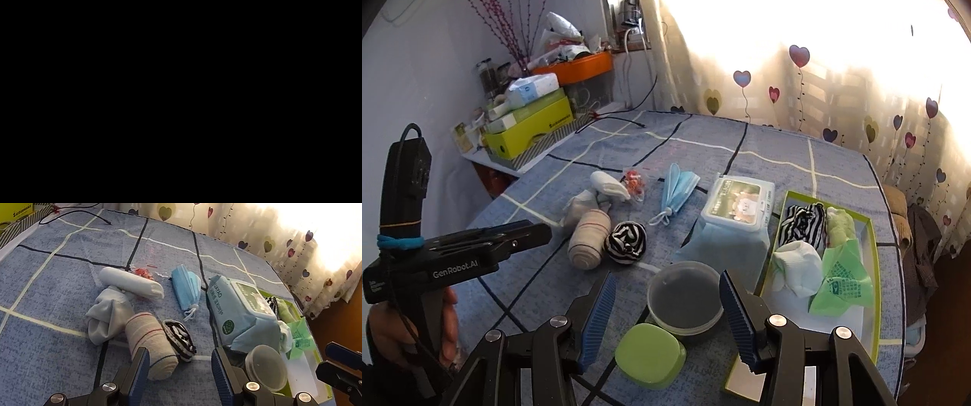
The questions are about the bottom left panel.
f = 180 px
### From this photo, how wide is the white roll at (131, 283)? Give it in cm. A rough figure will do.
The white roll at (131, 283): about 3 centimetres.

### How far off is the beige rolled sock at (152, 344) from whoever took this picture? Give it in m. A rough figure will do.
That's 0.19 metres.

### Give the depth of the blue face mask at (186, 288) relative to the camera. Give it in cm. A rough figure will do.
Around 31 centimetres.

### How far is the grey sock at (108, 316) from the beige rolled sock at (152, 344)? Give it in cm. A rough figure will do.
About 6 centimetres, straight-line.

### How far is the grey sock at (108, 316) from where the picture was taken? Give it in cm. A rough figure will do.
It's about 20 centimetres away.

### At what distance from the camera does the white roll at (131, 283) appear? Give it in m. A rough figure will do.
0.24 metres, roughly.

